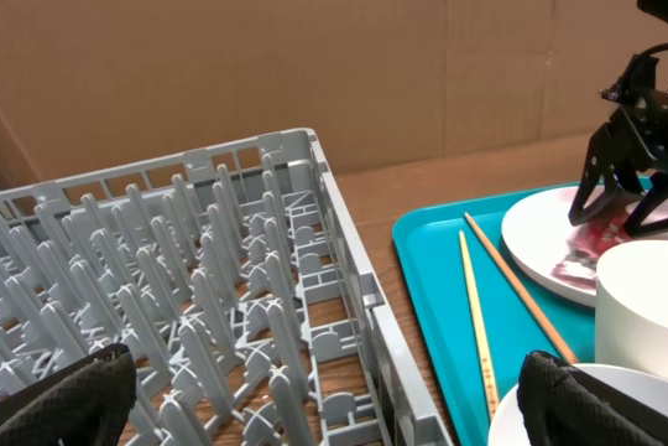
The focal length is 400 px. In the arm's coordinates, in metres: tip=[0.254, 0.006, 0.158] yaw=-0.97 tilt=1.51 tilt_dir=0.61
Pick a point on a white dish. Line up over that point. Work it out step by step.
White dish: at (667, 397)
Going straight down, the gripper lands: below the picture
Error right in the picture ≈ 0.151 m
Error up in the picture ≈ 0.063 m
Picture right, in the arm's axes = (cos(yaw), sin(yaw)) = (cos(-0.97), sin(-0.97)) = (0.565, -0.825)
Picture up, in the arm's axes = (-sin(yaw), cos(yaw)) = (0.825, 0.565)
Move = error right · picture right + error up · picture up = 0.151 · (0.565, -0.825) + 0.063 · (0.825, 0.565) = (0.137, -0.089) m
New position = tip + move = (0.254, 0.006) + (0.137, -0.089) = (0.391, -0.083) m
Length of the move = √(0.137² + (-0.089)²) = 0.163 m
Already lined up (within 0.02 m)? 0.163 ≥ 0.02, so no
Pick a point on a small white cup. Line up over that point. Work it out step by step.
Small white cup: at (658, 311)
Going straight down, the gripper lands: below the picture
Error right in the picture ≈ 0.150 m
Error up in the picture ≈ 0.081 m
Picture right, in the arm's axes = (cos(yaw), sin(yaw)) = (cos(-0.97), sin(-0.97)) = (0.565, -0.825)
Picture up, in the arm's axes = (-sin(yaw), cos(yaw)) = (0.825, 0.565)
Move = error right · picture right + error up · picture up = 0.150 · (0.565, -0.825) + 0.081 · (0.825, 0.565) = (0.152, -0.078) m
New position = tip + move = (0.254, 0.006) + (0.152, -0.078) = (0.406, -0.072) m
Length of the move = √(0.152² + (-0.078)²) = 0.171 m
Already lined up (within 0.02 m)? 0.171 ≥ 0.02, so no
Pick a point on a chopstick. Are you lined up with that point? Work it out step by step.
Chopstick: at (530, 302)
Going straight down, the gripper lands: below the picture
Error right in the picture ≈ 0.138 m
Error up in the picture ≈ 0.182 m
Picture right, in the arm's axes = (cos(yaw), sin(yaw)) = (cos(-0.97), sin(-0.97)) = (0.565, -0.825)
Picture up, in the arm's axes = (-sin(yaw), cos(yaw)) = (0.825, 0.565)
Move = error right · picture right + error up · picture up = 0.138 · (0.565, -0.825) + 0.182 · (0.825, 0.565) = (0.228, -0.011) m
New position = tip + move = (0.254, 0.006) + (0.228, -0.011) = (0.482, -0.005) m
Length of the move = √(0.228² + (-0.011)²) = 0.228 m
Lined up (within 0.02 m)? 0.228 ≥ 0.02, so no
